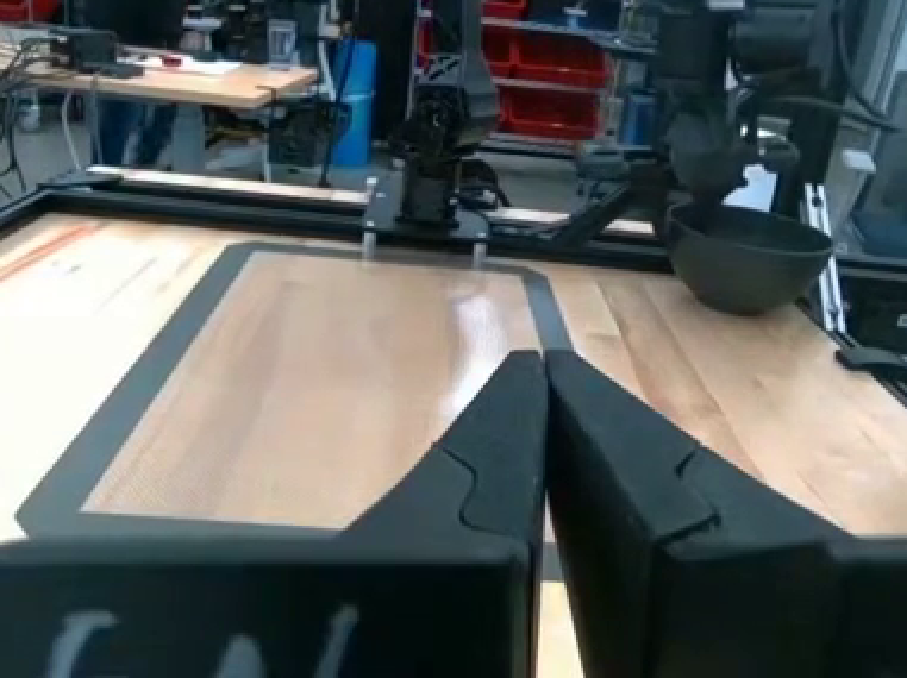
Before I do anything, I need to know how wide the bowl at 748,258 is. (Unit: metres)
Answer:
Approximately 0.133 m.
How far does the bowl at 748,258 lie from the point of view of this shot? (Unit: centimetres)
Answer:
Approximately 66.8 cm.
